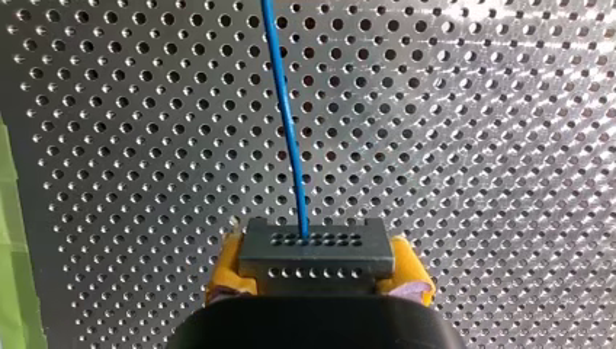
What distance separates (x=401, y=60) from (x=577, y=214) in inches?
8.30

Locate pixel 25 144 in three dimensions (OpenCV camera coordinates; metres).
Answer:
(-0.223, -0.033, 0.344)

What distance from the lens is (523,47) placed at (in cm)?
32.5

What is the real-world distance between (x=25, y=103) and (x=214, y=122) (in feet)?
0.464

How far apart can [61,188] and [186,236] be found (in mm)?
107

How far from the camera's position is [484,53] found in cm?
32.6

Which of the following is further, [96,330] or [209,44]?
[96,330]

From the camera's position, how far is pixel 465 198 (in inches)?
14.71

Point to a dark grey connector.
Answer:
[317, 247]

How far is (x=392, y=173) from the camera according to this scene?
1.190 feet

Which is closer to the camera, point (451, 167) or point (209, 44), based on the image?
point (209, 44)

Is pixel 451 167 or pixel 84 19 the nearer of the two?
pixel 84 19

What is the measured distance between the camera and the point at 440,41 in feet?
1.054

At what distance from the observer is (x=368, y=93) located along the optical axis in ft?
1.100

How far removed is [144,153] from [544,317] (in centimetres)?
40.0

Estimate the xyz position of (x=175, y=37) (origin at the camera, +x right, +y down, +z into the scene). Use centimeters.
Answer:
(-9.7, -10.7, 31.5)

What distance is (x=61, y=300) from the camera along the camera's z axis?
1.329 ft

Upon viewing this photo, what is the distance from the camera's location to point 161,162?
0.353 m
